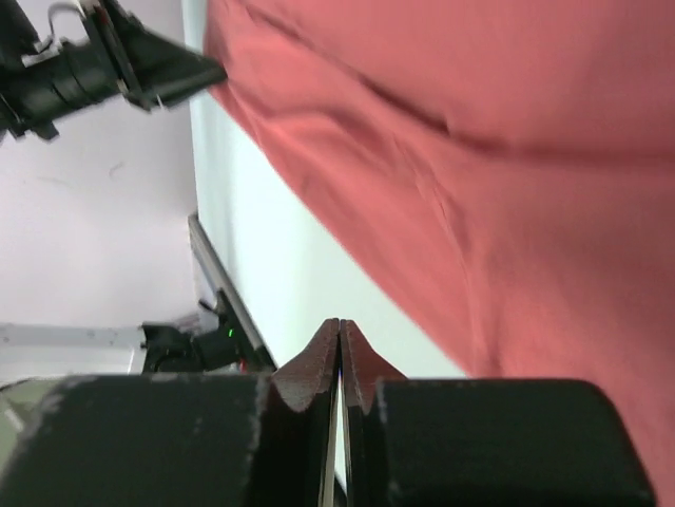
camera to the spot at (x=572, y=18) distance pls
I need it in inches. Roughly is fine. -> 6 inches
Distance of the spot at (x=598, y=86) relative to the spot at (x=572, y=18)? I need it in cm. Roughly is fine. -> 3 centimetres
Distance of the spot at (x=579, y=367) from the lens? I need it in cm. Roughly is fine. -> 17 centimetres
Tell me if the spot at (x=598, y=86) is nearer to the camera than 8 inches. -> yes
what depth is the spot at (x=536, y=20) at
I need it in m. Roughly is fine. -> 0.16 metres
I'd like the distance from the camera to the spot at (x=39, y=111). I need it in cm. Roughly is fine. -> 41 centimetres
